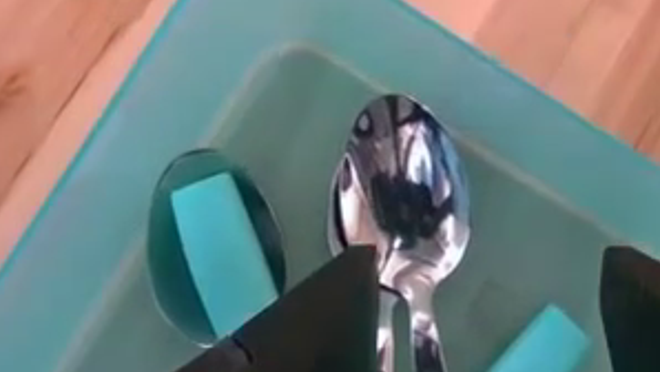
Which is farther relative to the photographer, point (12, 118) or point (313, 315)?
point (12, 118)

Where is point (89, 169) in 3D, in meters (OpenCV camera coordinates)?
(-0.070, -0.005, 0.224)

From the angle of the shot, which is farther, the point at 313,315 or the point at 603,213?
the point at 603,213

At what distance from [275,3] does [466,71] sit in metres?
0.06

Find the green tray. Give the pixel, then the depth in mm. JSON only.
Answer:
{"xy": [156, 145], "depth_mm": 225}

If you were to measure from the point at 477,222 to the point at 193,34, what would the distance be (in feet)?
0.35

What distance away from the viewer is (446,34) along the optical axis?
22.5 cm

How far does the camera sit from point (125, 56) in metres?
0.23

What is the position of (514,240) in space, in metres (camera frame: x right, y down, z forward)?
(0.059, 0.017, 0.224)

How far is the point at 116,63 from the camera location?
22.6 cm

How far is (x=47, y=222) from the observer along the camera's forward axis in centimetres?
22.4

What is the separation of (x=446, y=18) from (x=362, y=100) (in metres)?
0.04

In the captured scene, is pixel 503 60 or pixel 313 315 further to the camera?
pixel 503 60

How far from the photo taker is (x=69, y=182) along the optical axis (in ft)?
0.73

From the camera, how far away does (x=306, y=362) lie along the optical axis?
0.07m

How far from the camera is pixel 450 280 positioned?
0.733 feet

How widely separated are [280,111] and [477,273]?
0.08 meters

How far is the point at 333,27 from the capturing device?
22.5 cm
